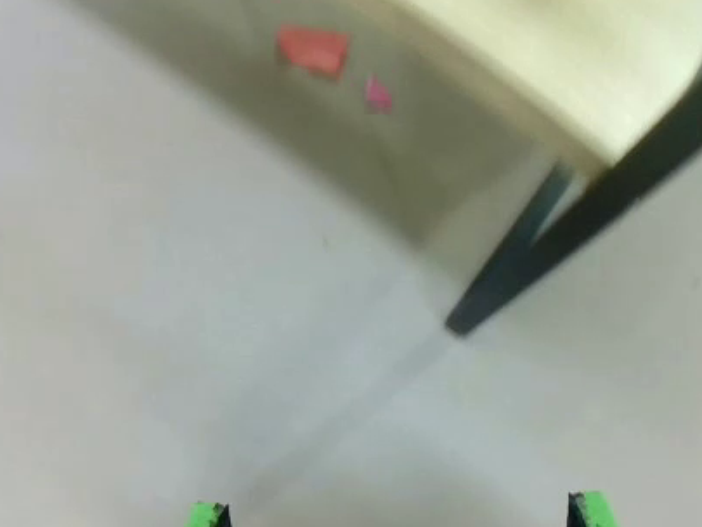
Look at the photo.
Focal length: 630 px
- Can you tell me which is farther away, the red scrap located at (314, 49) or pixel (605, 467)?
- the red scrap located at (314, 49)
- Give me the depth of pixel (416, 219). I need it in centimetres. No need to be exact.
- approximately 28 centimeters
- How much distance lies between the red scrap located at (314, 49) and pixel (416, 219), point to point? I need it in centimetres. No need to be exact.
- approximately 10 centimeters
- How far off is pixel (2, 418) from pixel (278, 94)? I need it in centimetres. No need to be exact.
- approximately 20 centimeters
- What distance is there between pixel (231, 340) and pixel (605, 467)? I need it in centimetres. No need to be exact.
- approximately 18 centimeters
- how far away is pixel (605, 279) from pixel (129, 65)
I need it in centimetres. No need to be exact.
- approximately 26 centimeters
